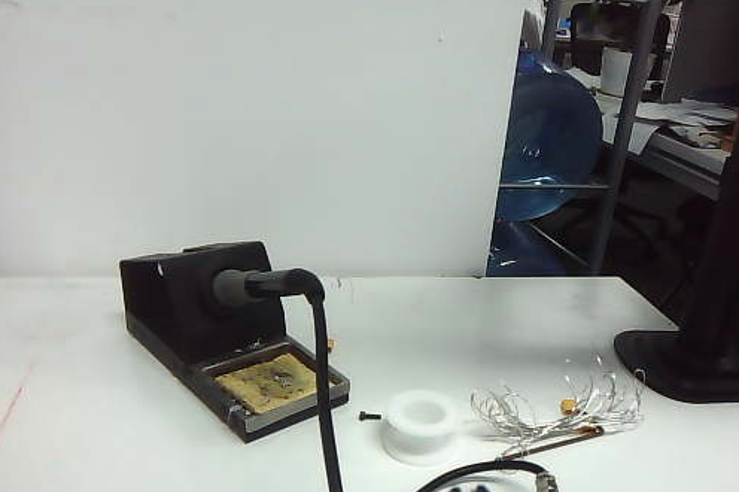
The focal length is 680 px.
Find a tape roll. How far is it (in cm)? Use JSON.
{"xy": [419, 431], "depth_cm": 39.1}
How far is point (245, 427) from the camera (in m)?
0.383
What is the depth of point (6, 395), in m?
0.401
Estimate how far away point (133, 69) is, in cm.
53.3
